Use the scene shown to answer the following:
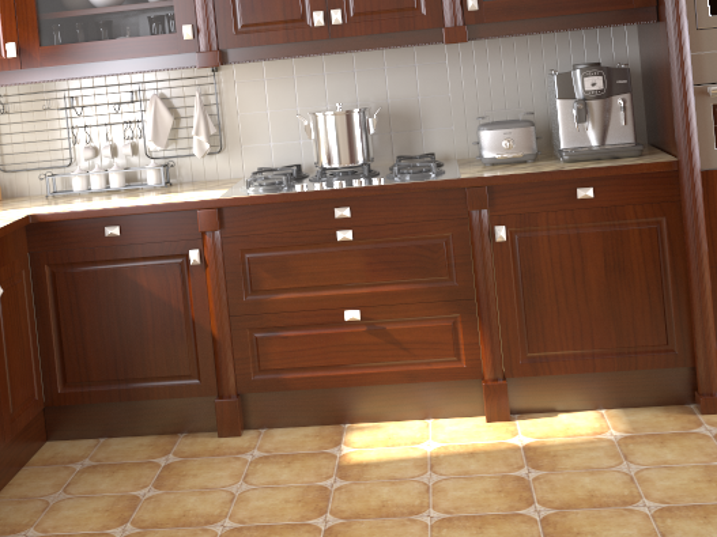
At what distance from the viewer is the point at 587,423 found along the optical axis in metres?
4.03

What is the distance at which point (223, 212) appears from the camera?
4.08 m

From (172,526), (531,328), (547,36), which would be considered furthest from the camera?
(547,36)

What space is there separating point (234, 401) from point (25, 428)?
706 millimetres

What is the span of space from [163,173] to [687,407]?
2.00 metres

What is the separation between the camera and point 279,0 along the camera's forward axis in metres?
4.05

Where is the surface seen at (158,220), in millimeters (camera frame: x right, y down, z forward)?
(-683, -160, 4096)

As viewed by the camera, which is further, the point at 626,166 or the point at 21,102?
the point at 21,102

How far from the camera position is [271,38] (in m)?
4.07

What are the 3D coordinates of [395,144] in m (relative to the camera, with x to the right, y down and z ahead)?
(0.14, -0.47, 4.58)

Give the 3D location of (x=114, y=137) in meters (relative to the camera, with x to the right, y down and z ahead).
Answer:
(-0.95, -0.50, 4.63)

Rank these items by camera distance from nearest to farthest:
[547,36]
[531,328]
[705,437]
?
[705,437] < [531,328] < [547,36]

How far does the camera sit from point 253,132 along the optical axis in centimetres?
460

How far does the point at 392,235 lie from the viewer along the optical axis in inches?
160

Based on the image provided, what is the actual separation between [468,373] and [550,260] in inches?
18.3

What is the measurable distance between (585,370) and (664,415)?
0.28 m

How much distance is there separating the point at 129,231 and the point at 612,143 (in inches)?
66.3

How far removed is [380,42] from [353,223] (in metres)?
0.63

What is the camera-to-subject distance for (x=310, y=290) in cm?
412

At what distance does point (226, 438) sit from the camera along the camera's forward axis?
417 cm

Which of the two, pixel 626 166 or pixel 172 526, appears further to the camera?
pixel 626 166

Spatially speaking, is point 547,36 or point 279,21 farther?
point 547,36

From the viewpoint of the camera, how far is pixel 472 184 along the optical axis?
13.0 ft
